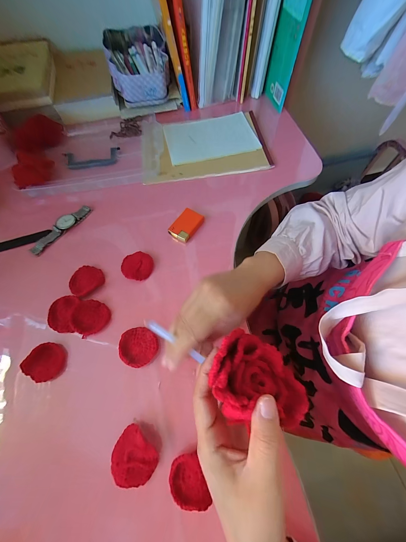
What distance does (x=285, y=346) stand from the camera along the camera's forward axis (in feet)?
1.35

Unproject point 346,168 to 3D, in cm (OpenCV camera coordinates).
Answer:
(74.5, -53.1, 111.4)

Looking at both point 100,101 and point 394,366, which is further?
point 100,101

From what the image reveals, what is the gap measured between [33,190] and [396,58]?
785 millimetres

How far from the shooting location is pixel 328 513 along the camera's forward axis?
0.77 m

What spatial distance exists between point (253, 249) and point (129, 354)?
31.01 inches

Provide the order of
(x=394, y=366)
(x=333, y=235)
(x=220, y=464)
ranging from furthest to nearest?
(x=333, y=235) > (x=394, y=366) > (x=220, y=464)

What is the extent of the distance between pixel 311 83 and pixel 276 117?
13.16 inches

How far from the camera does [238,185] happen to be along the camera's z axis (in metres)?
0.70

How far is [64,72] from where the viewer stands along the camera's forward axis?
559 millimetres

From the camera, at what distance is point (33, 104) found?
0.46m

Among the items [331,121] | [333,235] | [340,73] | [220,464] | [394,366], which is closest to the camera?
[220,464]

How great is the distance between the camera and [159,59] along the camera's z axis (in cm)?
52.0

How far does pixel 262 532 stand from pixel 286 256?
0.808 ft

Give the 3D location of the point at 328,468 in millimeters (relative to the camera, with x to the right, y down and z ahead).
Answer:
(504, 791, 861)

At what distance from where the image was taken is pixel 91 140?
0.48 metres

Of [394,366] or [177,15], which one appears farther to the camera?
[177,15]

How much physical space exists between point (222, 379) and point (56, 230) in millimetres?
365

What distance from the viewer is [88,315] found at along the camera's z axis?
298mm

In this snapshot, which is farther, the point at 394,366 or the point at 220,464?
the point at 394,366

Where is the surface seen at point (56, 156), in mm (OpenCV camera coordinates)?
(-313, -246, 459)

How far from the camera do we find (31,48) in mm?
496

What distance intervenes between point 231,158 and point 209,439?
0.46 meters
